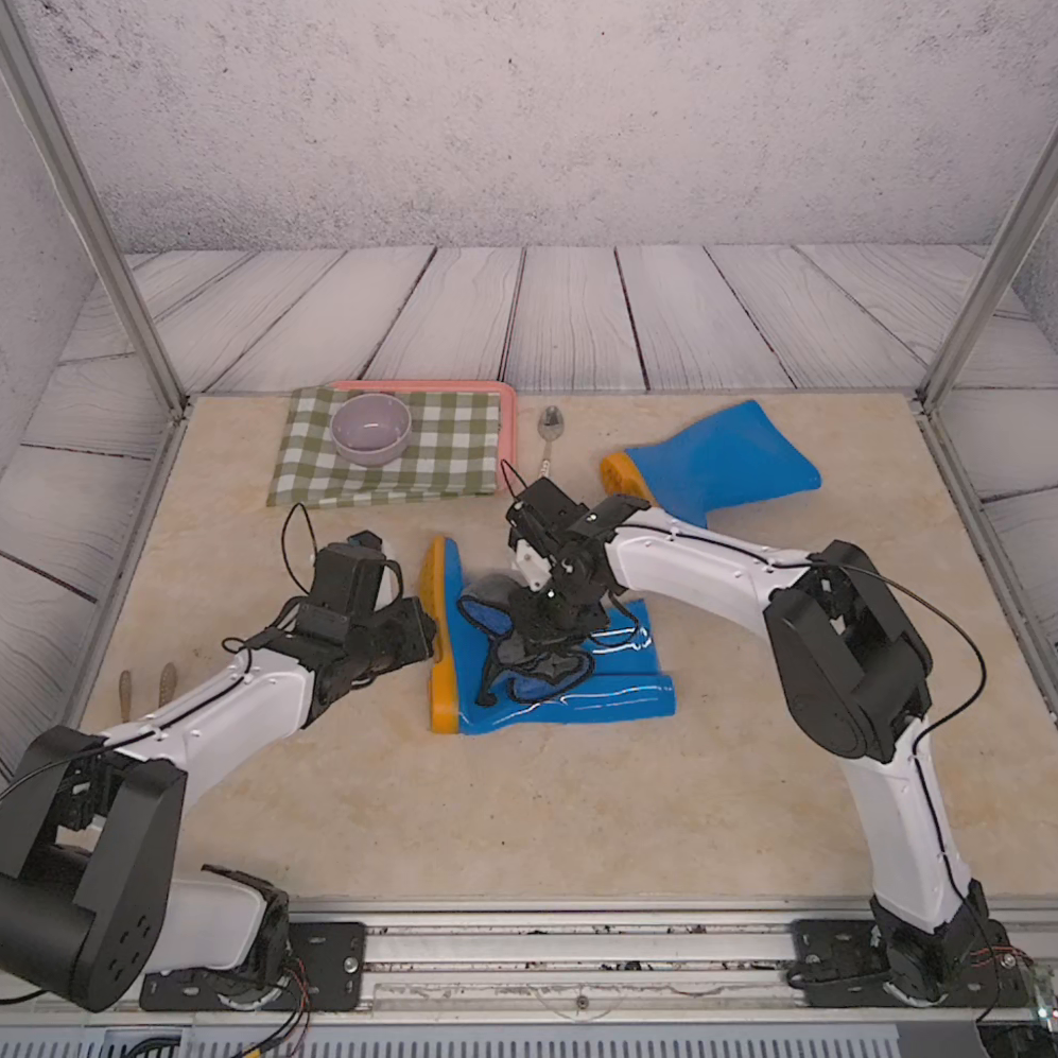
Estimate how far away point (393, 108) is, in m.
0.94
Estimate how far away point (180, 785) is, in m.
0.45
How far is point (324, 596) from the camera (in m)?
0.71
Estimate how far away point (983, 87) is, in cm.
91.6
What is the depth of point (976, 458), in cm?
118.5
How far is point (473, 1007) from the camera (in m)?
0.74
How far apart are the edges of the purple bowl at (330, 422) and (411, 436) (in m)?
0.12
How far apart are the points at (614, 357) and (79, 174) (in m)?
0.75
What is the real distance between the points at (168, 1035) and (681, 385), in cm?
101.3
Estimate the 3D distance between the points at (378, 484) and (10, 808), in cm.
68.7
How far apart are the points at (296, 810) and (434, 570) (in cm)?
29.2
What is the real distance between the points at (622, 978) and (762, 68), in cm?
95.2
